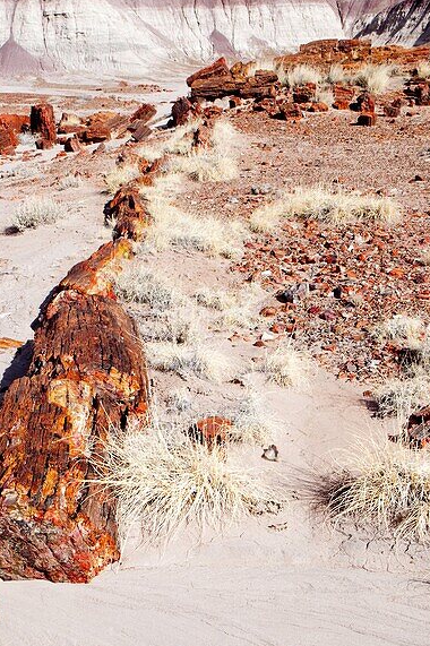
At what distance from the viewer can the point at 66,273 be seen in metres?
9.13

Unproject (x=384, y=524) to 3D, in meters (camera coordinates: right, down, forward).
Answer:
(1.19, 1.44, 4.26)

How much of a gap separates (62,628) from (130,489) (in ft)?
3.75

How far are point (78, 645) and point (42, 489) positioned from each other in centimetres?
106

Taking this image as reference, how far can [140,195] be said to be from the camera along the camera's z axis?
11.6 metres

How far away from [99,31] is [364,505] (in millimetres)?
66947

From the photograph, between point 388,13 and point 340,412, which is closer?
point 340,412

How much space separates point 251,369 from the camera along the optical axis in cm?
643

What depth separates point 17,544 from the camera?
372 centimetres

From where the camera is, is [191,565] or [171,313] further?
[171,313]

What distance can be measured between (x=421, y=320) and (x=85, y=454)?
14.4 ft

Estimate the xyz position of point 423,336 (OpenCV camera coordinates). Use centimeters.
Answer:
(222, 18, 673)

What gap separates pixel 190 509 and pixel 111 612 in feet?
3.24

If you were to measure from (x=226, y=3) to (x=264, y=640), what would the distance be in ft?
286

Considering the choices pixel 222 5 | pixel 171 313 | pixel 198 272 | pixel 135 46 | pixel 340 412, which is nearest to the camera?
pixel 340 412

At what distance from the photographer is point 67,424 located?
4.60 meters

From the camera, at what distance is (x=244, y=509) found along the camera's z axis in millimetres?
4413

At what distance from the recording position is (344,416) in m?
5.61

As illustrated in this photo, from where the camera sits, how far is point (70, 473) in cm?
415

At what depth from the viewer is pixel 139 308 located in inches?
304

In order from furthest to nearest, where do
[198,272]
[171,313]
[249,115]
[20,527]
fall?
[249,115] > [198,272] > [171,313] > [20,527]

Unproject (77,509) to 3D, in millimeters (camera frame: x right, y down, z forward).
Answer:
(-948, 1291, 3950)

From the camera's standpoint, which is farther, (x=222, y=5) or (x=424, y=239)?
(x=222, y=5)
